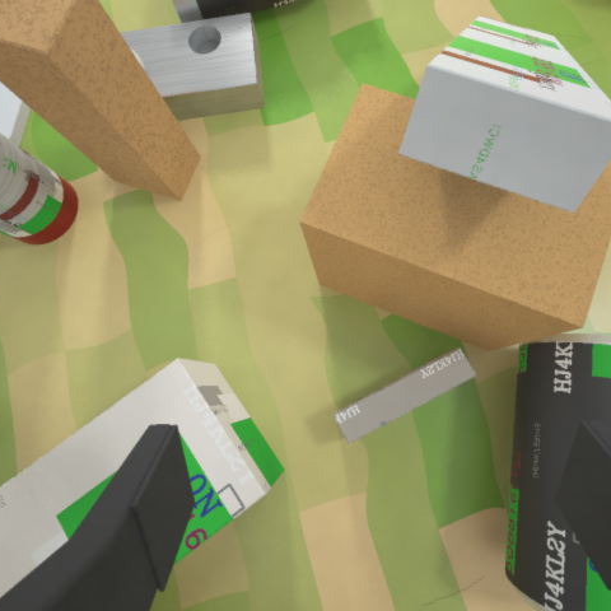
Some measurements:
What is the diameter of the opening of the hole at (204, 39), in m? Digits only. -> 0.023
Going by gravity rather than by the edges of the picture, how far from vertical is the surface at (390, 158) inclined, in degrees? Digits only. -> 90
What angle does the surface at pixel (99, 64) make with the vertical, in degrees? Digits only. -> 0
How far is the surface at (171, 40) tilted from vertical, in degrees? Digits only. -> 90
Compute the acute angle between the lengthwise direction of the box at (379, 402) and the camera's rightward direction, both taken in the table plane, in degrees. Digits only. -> 27
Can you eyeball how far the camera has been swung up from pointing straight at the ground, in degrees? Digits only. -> 13
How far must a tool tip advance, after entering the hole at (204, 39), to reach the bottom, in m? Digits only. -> 0.011
